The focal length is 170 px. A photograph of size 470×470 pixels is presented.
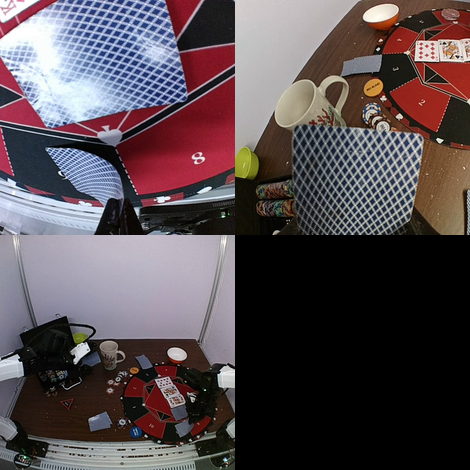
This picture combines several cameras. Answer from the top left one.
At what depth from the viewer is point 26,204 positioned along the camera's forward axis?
0.681ft

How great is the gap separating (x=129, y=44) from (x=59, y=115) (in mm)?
56

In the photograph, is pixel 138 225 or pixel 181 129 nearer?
pixel 138 225

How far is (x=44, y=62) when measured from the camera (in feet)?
0.24

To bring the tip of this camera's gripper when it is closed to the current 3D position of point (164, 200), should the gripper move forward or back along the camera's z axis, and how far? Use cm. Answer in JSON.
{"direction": "forward", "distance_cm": 5.4}

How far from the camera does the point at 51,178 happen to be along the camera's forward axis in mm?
142

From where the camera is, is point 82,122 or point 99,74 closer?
point 99,74

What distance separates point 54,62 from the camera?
0.07m

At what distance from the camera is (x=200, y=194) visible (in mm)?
147

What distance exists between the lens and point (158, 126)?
9.4 centimetres

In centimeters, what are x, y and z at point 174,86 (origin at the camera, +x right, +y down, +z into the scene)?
(2.6, -1.4, 7.2)

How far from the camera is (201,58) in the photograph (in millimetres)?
68

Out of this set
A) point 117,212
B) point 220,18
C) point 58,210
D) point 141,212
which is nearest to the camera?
point 220,18

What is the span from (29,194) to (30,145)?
116mm

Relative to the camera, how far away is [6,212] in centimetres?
29.9

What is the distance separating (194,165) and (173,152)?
0.02 meters

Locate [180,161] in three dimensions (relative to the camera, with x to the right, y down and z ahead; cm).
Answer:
(4.5, 3.1, 11.0)

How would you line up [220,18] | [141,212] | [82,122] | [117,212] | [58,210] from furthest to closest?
1. [58,210]
2. [141,212]
3. [82,122]
4. [117,212]
5. [220,18]

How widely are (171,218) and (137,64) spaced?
184mm

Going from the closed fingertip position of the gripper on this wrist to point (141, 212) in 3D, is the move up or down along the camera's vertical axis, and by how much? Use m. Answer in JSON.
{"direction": "down", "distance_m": 0.050}

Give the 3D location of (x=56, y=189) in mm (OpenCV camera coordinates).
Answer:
(-64, 75, 154)

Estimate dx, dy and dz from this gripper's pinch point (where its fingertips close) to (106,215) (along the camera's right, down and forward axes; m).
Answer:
(-0.006, -0.006, -0.020)

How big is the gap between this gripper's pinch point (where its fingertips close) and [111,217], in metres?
0.02

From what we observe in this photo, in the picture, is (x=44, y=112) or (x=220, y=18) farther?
(x=44, y=112)

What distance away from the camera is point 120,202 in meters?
0.09

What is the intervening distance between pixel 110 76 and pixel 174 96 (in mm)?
32

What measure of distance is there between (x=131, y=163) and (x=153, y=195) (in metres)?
0.05
